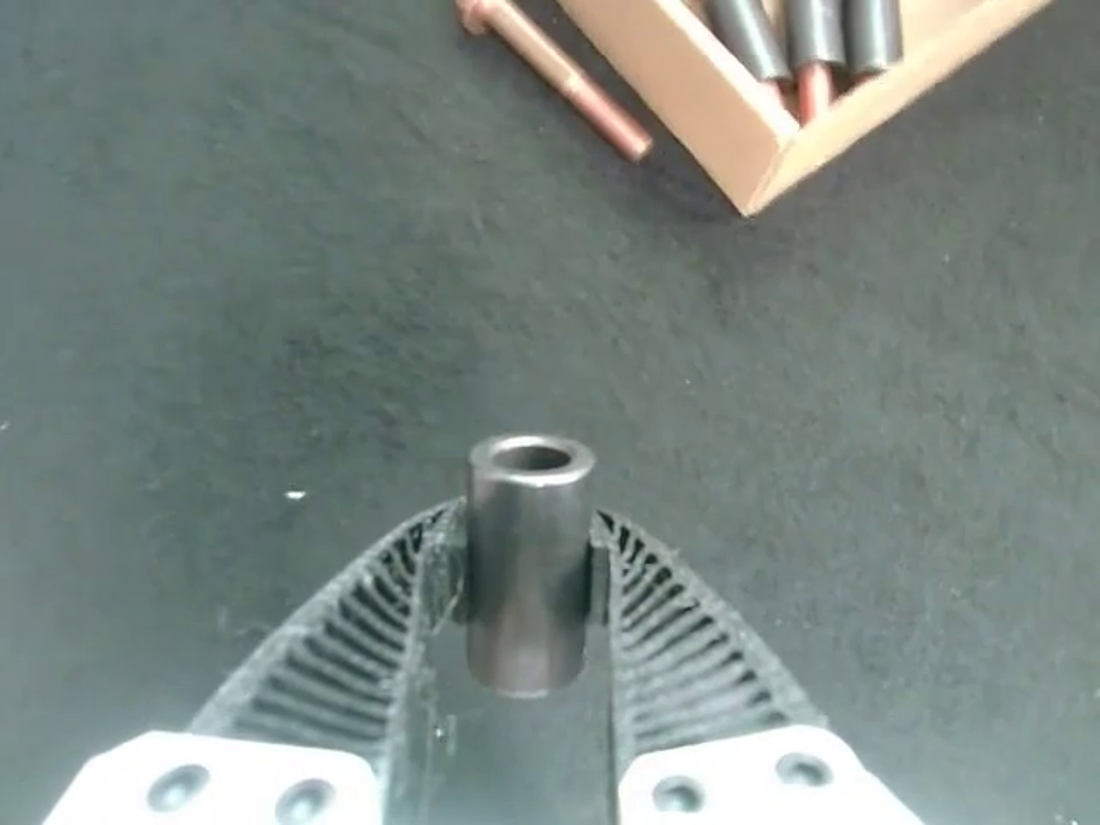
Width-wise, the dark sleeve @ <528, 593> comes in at 0.8 inches.
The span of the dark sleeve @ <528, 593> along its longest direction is 1.6 inches.
